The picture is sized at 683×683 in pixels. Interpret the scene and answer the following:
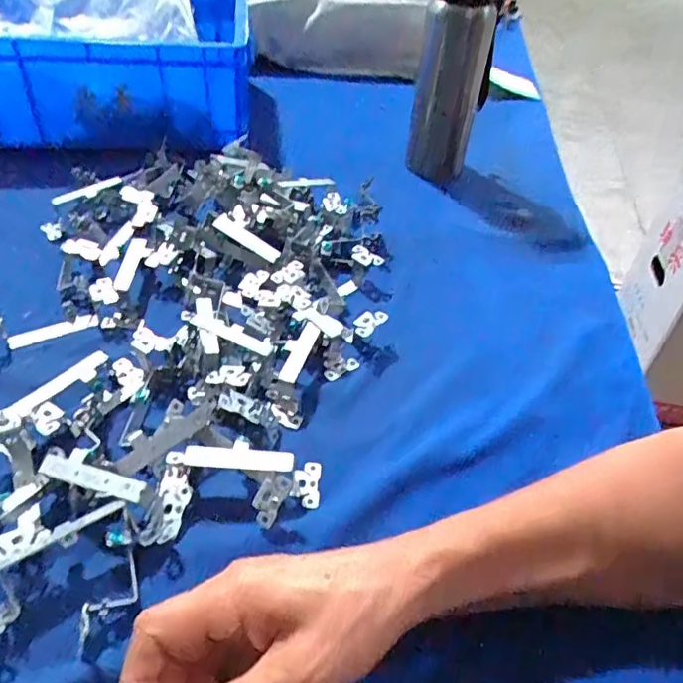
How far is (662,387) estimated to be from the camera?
1.144m

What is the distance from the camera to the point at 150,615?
0.851ft

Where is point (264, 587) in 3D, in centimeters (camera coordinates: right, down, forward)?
(-3.6, 11.4, 26.6)

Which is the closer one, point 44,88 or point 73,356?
point 73,356

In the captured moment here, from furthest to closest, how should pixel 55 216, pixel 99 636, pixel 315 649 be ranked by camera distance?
1. pixel 55 216
2. pixel 99 636
3. pixel 315 649

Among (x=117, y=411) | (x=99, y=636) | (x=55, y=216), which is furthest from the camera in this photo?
(x=55, y=216)

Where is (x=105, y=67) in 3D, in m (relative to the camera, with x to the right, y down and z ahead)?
(-0.248, -0.288, 0.604)

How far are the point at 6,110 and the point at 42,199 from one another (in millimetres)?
128

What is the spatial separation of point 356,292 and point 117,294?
0.206 meters

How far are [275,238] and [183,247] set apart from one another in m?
0.088

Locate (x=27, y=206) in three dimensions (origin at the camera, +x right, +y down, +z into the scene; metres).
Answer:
(-0.314, -0.135, 0.576)

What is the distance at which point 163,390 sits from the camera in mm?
433

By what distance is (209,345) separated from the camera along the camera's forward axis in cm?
42.7

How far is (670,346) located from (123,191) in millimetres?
1000

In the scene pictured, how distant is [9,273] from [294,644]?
16.96 inches

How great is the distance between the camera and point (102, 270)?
536 mm

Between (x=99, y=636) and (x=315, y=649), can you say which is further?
(x=99, y=636)

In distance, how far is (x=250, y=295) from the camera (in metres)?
0.485

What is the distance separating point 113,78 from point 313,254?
0.304 meters

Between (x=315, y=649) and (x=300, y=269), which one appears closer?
(x=315, y=649)

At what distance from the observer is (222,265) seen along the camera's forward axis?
526 mm

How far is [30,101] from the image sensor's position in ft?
2.044

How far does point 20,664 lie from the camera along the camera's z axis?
12.06 inches
